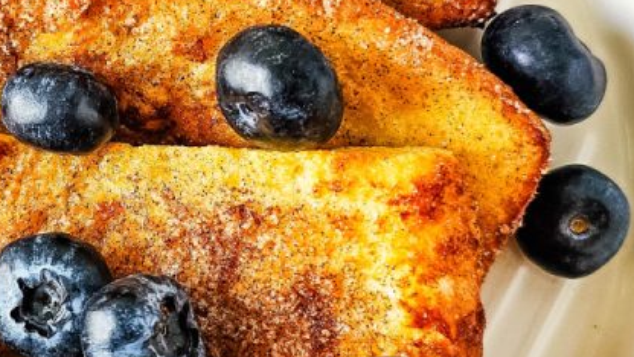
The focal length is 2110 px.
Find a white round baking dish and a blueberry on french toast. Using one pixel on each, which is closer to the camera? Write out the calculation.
White round baking dish: at (538, 324), depth ~ 29.3 cm
Blueberry on french toast: at (41, 295), depth ~ 26.5 cm
Depths: 26.5 < 29.3
Closer: blueberry on french toast
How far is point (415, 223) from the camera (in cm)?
26.4
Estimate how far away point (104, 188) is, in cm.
27.4
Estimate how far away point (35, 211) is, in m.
0.276
